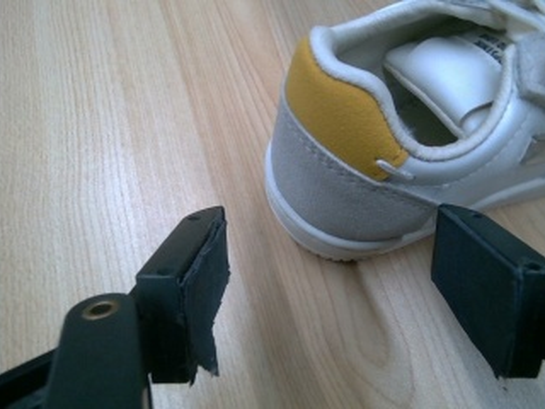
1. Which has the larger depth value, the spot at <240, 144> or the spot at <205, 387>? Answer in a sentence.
Of the two, the spot at <240, 144> and the spot at <205, 387>, the farther is the spot at <240, 144>.
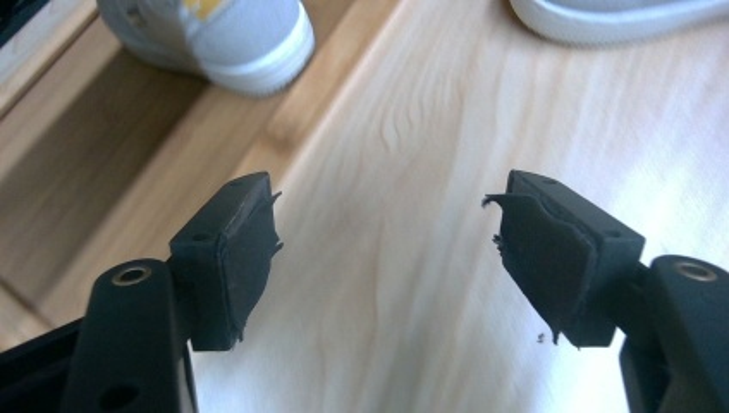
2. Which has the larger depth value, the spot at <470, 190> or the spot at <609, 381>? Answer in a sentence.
Of the two, the spot at <470, 190> and the spot at <609, 381>, the farther is the spot at <470, 190>.
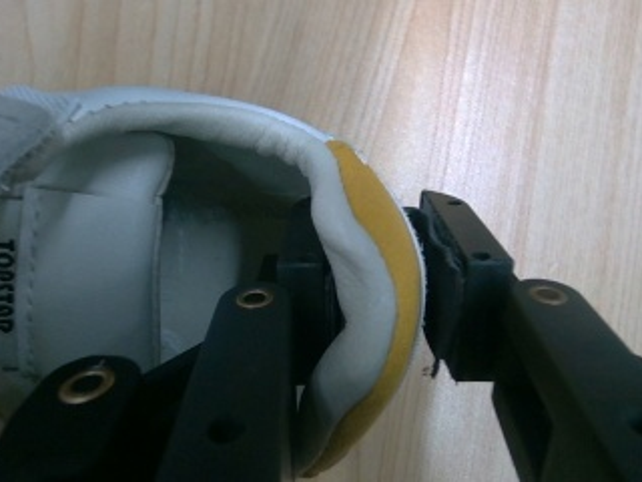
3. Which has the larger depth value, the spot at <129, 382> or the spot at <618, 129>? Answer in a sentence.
Of the two, the spot at <129, 382> and the spot at <618, 129>, the farther is the spot at <618, 129>.
